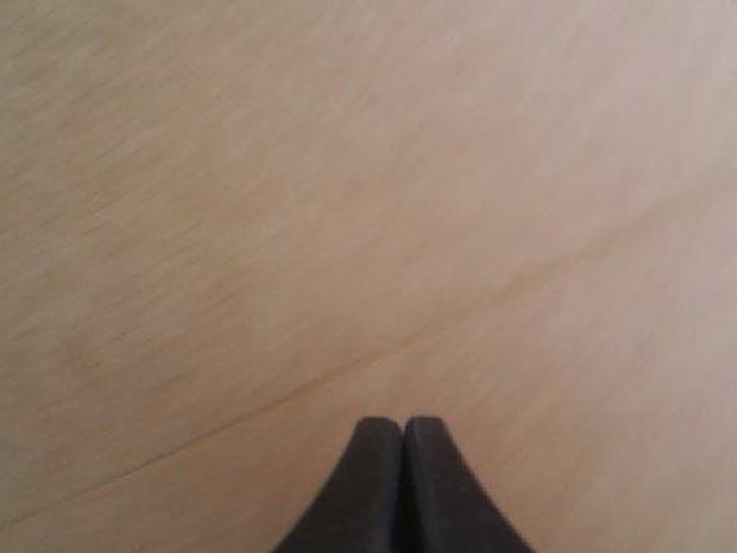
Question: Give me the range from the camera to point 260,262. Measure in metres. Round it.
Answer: About 0.25 metres.

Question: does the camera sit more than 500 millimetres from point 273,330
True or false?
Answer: false

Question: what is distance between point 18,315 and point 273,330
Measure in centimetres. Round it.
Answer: My estimate is 8 centimetres.

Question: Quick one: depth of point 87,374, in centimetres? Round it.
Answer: That's 24 centimetres.

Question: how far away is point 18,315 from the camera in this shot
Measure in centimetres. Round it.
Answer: Estimated at 25 centimetres.

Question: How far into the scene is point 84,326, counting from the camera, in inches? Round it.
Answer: The camera is 10 inches from point 84,326.

